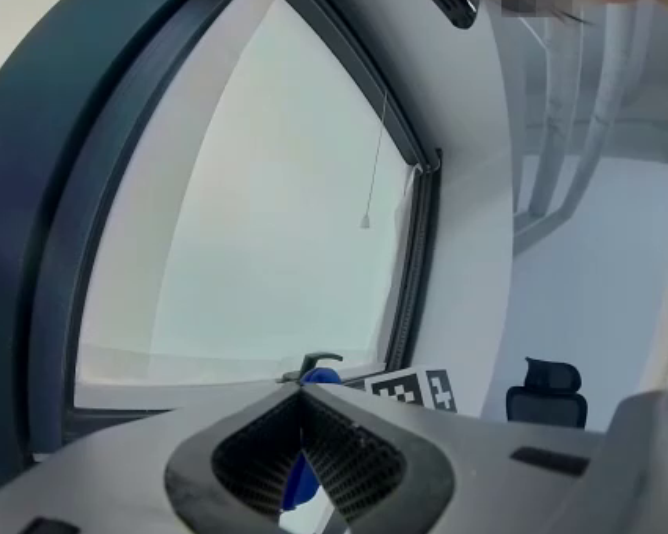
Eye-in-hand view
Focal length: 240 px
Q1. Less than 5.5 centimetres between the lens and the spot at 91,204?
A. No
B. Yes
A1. A. No

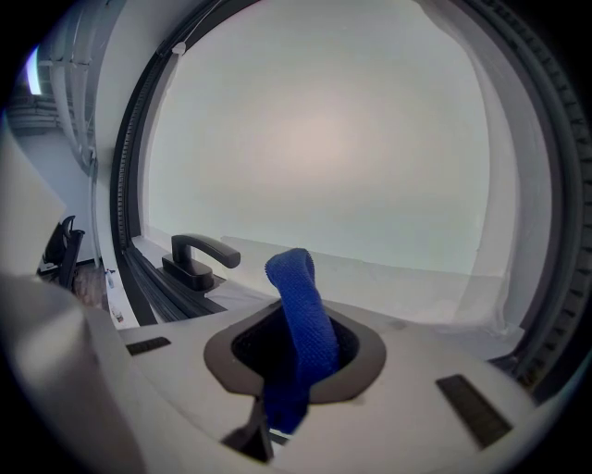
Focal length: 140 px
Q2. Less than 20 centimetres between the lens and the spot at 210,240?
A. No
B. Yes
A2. B. Yes

